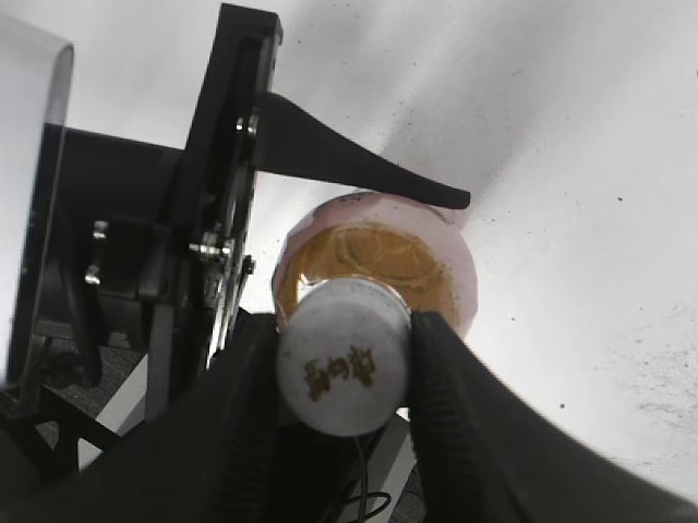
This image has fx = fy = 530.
What depth does the camera see pixel (435,505) at?
Roughly 0.094 m
Which is nearer to us in this shot, pixel (354,196) or the cap near (343,369)?
The cap near (343,369)
what depth is pixel (546,472) at
Roughly 0.064 m
Check whether the distance from the camera to pixel (190,219) is below 0.06 m. Write 1 for yes and 0 for no.
0
Determine the distance from the cap near (343,369) to pixel (192,219).
Roughly 0.068 m
how far is pixel (354,196) from pixel (546,472) in real life
Roughly 0.110 m
Pixel (197,86) or pixel (545,448): which one is farther away from the camera?
Pixel (197,86)
